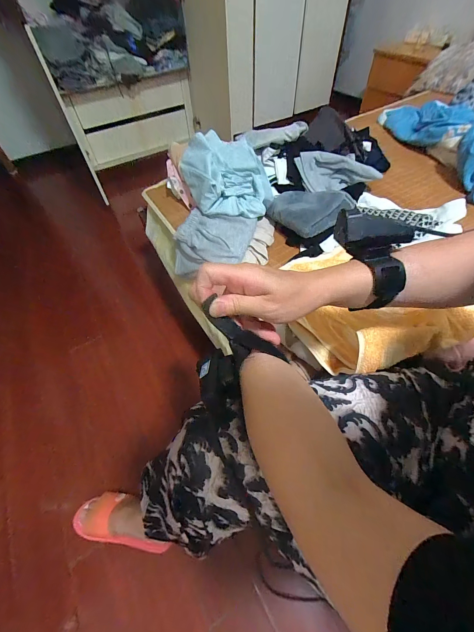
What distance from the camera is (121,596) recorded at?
0.729 metres

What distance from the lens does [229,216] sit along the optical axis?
0.750 metres

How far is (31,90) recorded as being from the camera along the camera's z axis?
159.3 centimetres

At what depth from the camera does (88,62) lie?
4.536 ft

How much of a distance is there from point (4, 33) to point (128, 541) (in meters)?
2.239

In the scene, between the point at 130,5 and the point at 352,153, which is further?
the point at 130,5

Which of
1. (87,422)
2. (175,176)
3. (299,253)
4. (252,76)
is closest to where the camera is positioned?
(299,253)

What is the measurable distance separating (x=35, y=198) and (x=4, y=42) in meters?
0.907

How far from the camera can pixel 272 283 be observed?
0.259 m

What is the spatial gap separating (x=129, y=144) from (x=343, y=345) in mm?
1970

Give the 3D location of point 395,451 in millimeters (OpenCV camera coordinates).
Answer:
(166, 142, 287)

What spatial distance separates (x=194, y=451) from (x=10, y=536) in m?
0.911

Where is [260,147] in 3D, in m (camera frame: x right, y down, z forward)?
(0.069, -0.496, 0.803)

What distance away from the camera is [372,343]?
36.5 centimetres

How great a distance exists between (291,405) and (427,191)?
970 millimetres

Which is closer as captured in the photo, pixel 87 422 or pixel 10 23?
pixel 87 422

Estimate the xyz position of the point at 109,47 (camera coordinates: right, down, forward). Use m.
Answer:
(-0.645, -1.360, 1.384)

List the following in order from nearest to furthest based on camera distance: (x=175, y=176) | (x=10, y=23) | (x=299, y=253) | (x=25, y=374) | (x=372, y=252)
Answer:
(x=372, y=252)
(x=299, y=253)
(x=175, y=176)
(x=25, y=374)
(x=10, y=23)

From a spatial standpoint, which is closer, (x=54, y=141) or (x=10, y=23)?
(x=10, y=23)

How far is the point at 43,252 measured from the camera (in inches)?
90.86

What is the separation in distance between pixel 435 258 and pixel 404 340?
0.124m

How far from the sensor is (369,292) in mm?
290

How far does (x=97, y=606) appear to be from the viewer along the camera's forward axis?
0.712 m
